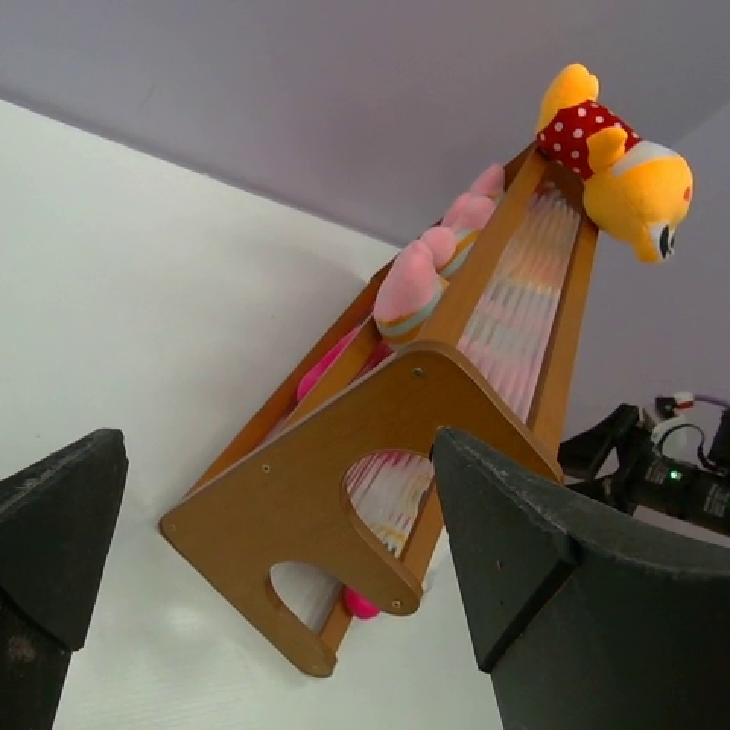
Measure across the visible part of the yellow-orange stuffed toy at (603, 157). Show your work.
Actual size ≈ 17.2 cm
Edge pixels: (543, 102), (677, 226)
Size in pixels = √((677 - 543)² + (226 - 102)²) = 183 px
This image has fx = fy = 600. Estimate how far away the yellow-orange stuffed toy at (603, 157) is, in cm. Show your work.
Depth = focal length · actual size / size in pixels = 600 · 17.2 / 183 = 56.4 cm
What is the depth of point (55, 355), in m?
0.50
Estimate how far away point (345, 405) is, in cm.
32.0
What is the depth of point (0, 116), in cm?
57.5
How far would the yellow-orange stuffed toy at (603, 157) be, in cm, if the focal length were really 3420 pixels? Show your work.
Depth = focal length · actual size / size in pixels = 3420 · 17.2 / 183 = 321.4 cm
